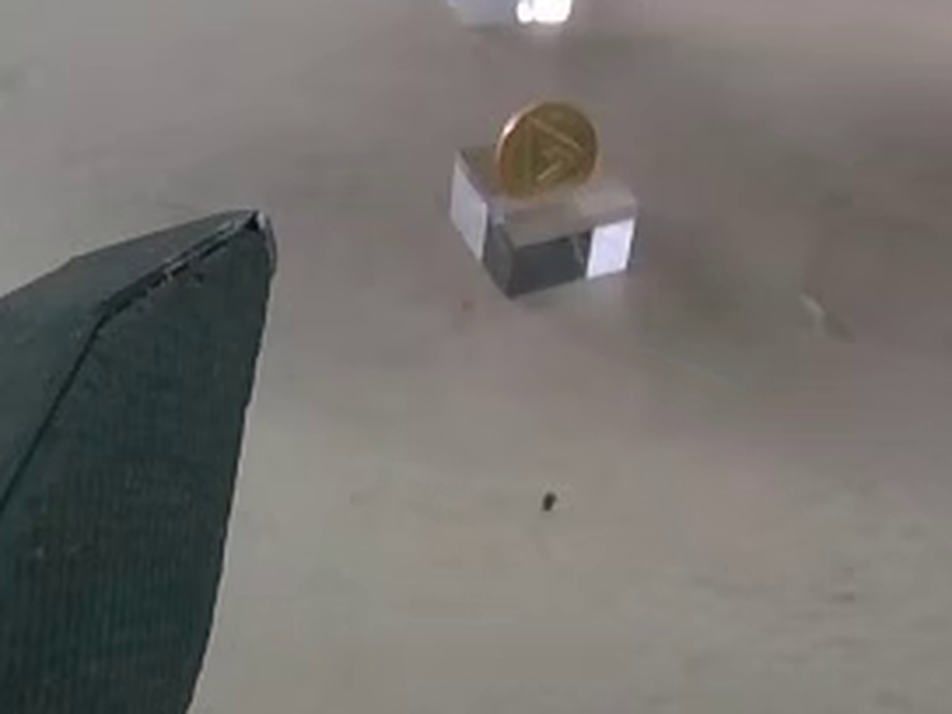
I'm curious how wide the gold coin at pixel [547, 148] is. 2.2 cm.
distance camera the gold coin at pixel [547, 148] 27.1 cm.
